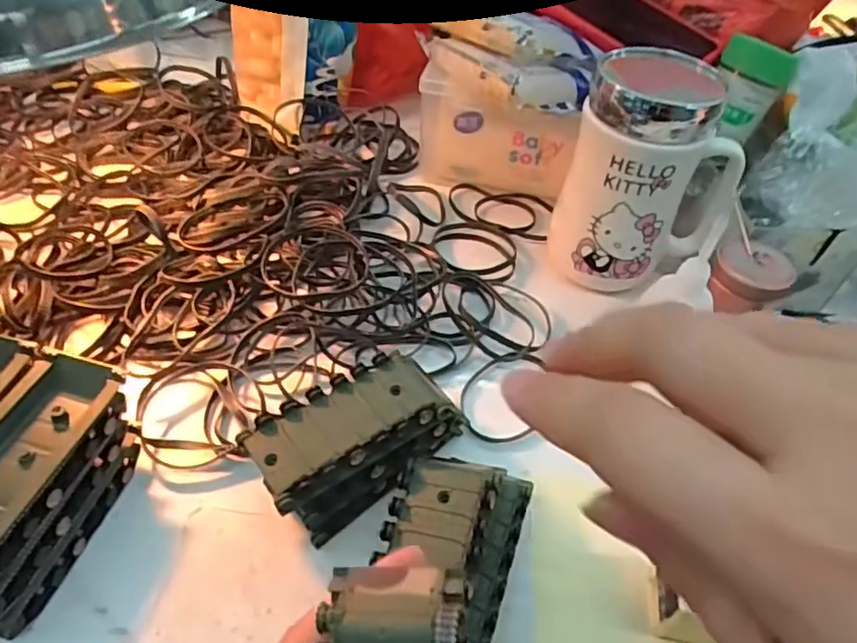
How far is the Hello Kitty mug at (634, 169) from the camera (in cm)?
38.9
